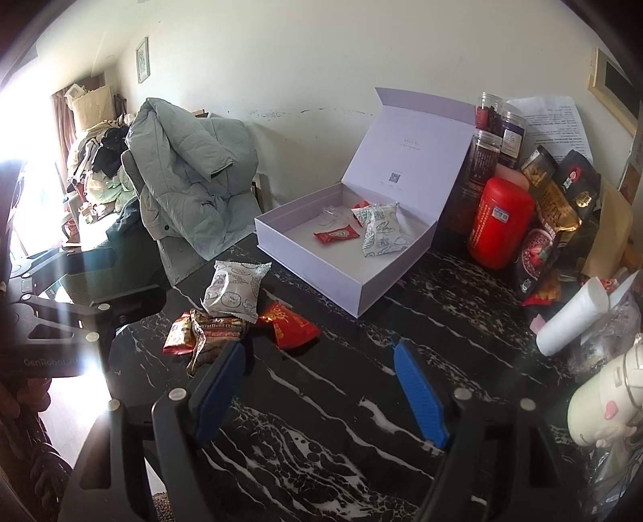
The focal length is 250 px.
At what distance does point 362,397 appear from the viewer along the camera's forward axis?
0.238m

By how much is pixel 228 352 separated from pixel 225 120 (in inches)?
40.14

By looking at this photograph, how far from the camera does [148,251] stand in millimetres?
869

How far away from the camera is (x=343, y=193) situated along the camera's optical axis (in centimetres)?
51.5

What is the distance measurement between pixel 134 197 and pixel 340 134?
2.866ft

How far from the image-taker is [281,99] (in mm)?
692

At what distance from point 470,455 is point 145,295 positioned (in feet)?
0.558

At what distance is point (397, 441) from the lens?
20.0 centimetres

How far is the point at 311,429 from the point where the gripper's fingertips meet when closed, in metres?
0.143

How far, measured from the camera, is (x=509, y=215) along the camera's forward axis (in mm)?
305

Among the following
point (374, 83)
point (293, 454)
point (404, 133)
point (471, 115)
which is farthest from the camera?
point (374, 83)

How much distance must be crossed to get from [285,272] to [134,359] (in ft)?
0.878

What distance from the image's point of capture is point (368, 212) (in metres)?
0.403

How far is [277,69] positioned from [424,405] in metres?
0.955

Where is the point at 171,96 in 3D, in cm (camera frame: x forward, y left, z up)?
(102.2, 92.4, 113.8)

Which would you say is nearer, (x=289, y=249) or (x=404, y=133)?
(x=289, y=249)

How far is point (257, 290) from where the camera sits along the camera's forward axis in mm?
328

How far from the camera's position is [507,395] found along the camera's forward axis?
0.709ft

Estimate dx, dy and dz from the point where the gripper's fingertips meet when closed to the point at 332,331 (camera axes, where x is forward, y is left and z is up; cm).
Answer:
(17.4, -1.5, -3.0)

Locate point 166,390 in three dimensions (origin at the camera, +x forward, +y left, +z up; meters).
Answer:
(0.233, 0.183, -0.135)

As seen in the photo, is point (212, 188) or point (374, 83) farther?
point (212, 188)

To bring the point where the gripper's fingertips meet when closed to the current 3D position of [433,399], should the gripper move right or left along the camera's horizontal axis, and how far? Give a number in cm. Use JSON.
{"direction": "right", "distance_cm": 3.9}

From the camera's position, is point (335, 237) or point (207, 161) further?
point (207, 161)

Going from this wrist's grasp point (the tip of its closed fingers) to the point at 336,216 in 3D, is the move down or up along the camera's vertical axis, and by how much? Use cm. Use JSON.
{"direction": "up", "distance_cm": 15.8}

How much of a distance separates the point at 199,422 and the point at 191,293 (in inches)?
13.01

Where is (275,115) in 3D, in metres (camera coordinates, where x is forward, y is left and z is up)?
(0.746, 0.160, 0.592)

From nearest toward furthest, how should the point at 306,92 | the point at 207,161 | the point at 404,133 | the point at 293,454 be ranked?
the point at 293,454 → the point at 404,133 → the point at 306,92 → the point at 207,161
